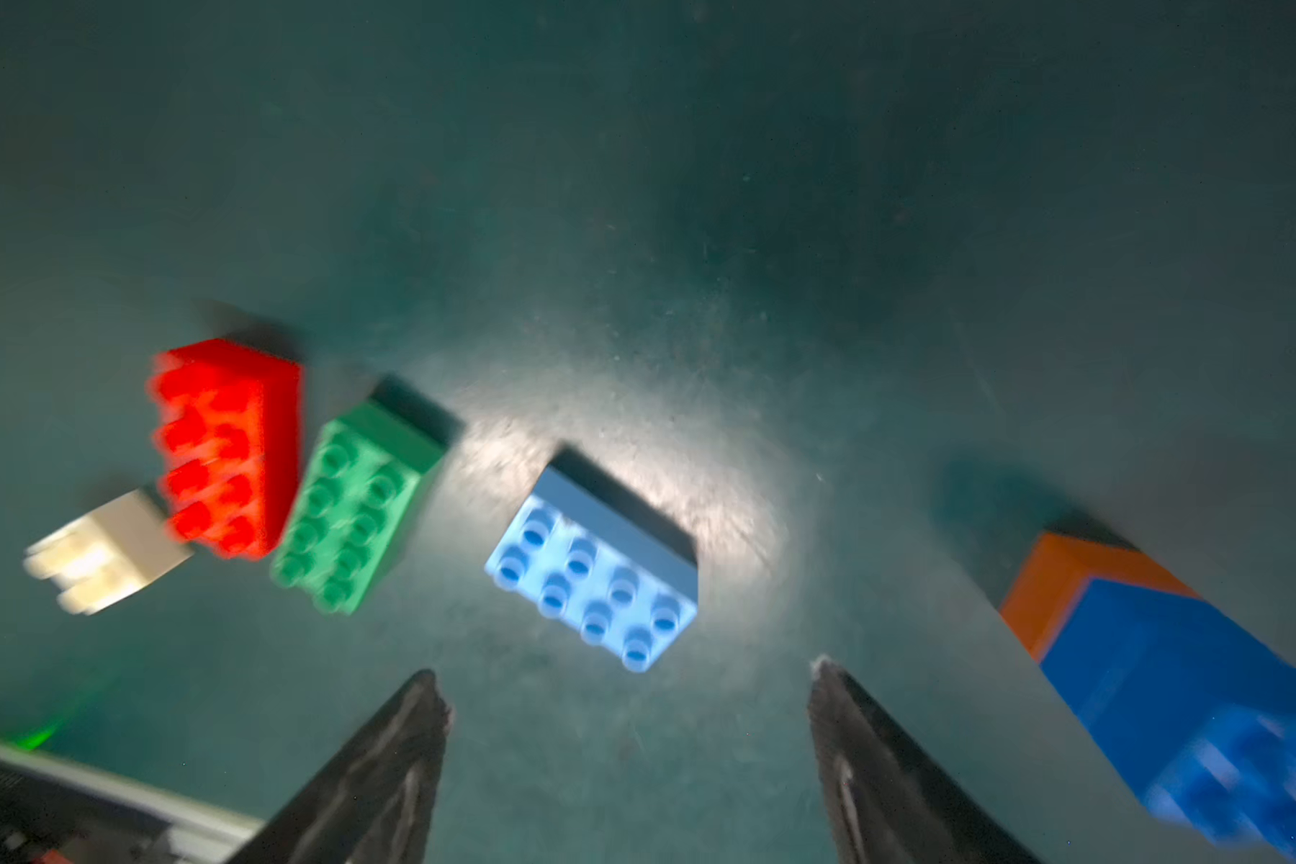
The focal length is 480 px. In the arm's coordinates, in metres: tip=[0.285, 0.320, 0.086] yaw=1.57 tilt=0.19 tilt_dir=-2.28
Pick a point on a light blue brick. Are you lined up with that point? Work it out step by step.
Light blue brick: at (597, 574)
Going straight down, the gripper lands at: (642, 504)
Error right in the picture ≈ -0.012 m
Error up in the picture ≈ -0.012 m
Picture right, in the arm's axes = (cos(yaw), sin(yaw)) = (cos(1.57), sin(1.57)) = (0.001, 1.000)
Picture up, in the arm's axes = (-sin(yaw), cos(yaw)) = (-1.000, 0.001)
Move = error right × picture right + error up × picture up = -0.012 × (0.001, 1.000) + (-0.012) × (-1.000, 0.001) = (0.012, -0.012) m
Goal = tip + move = (0.285, 0.320) + (0.012, -0.012) = (0.297, 0.308) m
Distance to move = √(0.012² + (-0.012)²) = 0.017 m
Lined up (within 0.02 m)? 0.017 < 0.02, so yes
